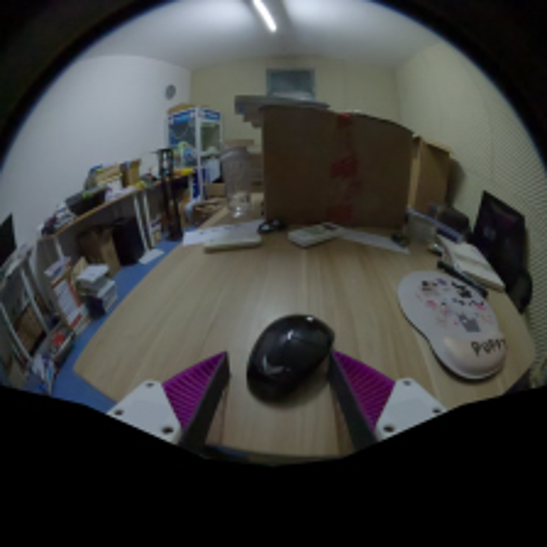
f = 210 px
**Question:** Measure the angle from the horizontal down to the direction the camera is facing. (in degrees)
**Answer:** about 32°

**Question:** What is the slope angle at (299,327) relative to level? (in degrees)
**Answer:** about 4°

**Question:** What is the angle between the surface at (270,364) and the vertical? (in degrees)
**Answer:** about 68°

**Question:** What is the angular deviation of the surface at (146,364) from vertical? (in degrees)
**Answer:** about 90°

